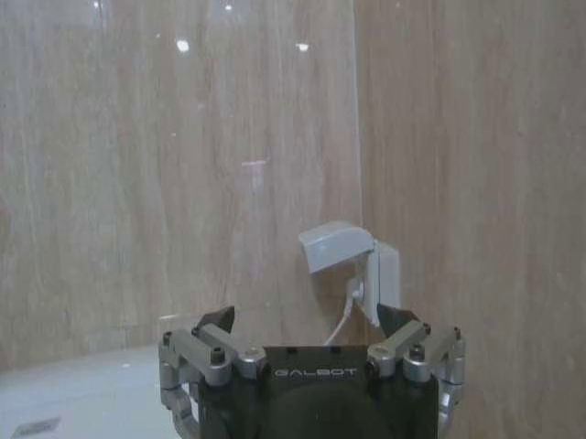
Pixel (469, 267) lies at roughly 320 mm from the camera.
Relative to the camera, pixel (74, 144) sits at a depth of 530 mm.
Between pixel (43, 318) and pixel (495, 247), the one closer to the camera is pixel (495, 247).
